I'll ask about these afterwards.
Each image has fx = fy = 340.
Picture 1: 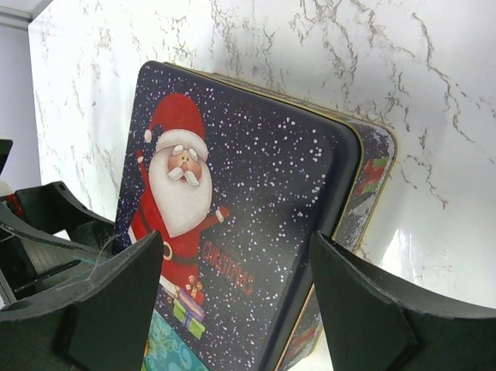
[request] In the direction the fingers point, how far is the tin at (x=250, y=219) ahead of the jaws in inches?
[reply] 0.8
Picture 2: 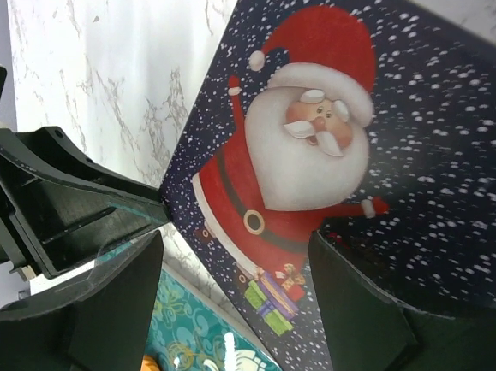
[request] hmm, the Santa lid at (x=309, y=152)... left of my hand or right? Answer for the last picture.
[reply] right
